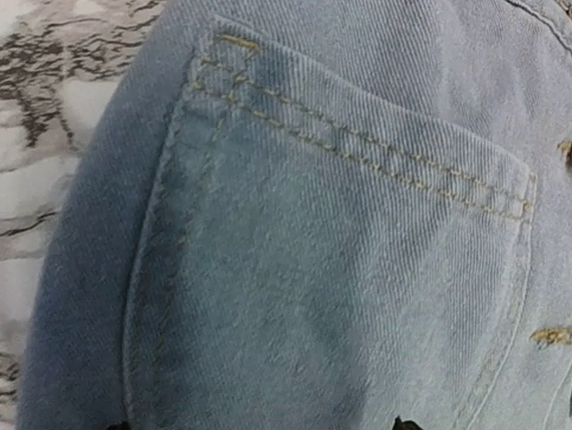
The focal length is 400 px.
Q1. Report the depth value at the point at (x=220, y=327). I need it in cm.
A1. Roughly 10 cm

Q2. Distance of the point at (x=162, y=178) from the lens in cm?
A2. Roughly 9 cm

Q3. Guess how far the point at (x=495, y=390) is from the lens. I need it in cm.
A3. Roughly 13 cm

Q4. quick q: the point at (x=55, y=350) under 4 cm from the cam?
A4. Nope

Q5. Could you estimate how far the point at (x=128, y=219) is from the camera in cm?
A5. Roughly 9 cm

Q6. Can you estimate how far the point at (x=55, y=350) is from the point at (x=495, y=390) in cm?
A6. Roughly 15 cm

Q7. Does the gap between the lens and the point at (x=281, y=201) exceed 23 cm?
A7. Nope

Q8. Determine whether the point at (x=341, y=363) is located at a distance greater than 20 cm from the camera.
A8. Nope

